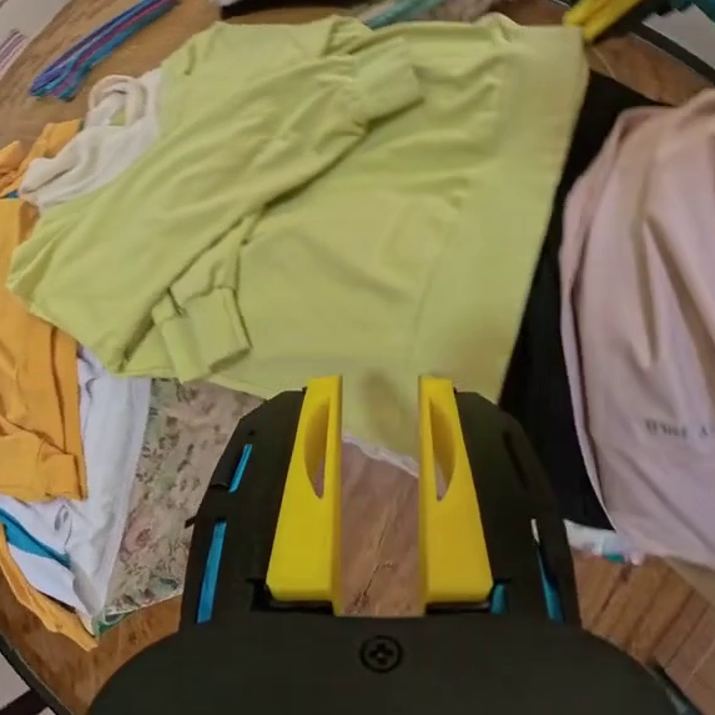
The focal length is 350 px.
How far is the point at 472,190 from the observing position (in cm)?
29.3

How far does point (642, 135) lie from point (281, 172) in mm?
372

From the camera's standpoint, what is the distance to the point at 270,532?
0.230ft

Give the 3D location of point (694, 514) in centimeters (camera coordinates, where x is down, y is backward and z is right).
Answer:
(9.8, -14.1, 21.3)

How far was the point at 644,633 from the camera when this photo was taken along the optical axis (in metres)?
0.707

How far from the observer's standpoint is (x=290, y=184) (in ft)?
1.261

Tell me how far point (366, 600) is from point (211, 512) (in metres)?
1.148

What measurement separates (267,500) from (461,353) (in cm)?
18.7

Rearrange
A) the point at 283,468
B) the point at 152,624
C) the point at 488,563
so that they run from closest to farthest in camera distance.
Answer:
the point at 488,563 < the point at 283,468 < the point at 152,624

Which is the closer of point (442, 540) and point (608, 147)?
point (442, 540)

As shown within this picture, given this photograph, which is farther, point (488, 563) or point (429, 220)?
point (429, 220)

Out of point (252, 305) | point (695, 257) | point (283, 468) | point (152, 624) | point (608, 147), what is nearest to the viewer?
point (283, 468)

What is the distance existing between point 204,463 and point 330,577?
0.652m

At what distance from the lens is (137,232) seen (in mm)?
376

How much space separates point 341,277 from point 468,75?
0.878 feet

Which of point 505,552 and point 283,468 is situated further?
point 283,468

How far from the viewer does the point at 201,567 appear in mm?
63

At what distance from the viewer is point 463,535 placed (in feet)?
0.219

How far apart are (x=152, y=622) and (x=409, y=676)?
5.541 ft

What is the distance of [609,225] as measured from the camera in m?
0.191

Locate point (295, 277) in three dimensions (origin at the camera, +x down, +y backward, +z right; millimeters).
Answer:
(-73, -317, -58)

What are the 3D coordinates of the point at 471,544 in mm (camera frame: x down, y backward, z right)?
(39, -65, 23)

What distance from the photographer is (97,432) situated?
0.403m
